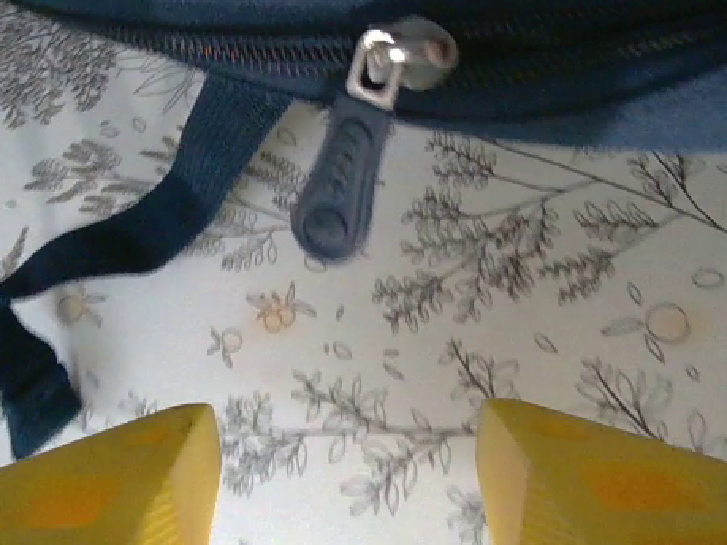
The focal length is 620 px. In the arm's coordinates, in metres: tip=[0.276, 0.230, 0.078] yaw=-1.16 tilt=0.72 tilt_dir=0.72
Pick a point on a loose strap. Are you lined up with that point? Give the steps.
Loose strap: pixel (114, 259)
Spot straight below the gripper: (412, 396)
Offset right in the image: about -0.079 m
Offset up in the image: about 0.037 m
Image right, in the arm's axes = (cos(yaw), sin(yaw)) = (cos(-1.16), sin(-1.16)) = (0.399, -0.917)
Image up, in the arm's axes = (-sin(yaw), cos(yaw)) = (0.917, 0.399)
Move = offset right * image right + offset up * image up = -0.079 * (0.399, -0.917) + 0.037 * (0.917, 0.399) = (0.002, 0.087) m
New position = tip + move = (0.276, 0.230) + (0.002, 0.087) = (0.278, 0.317) m
Length of the move = sqrt(0.002^2 + 0.087^2) = 0.087 m
Lined up (within 0.02 m)? 0.087 >= 0.02, so no
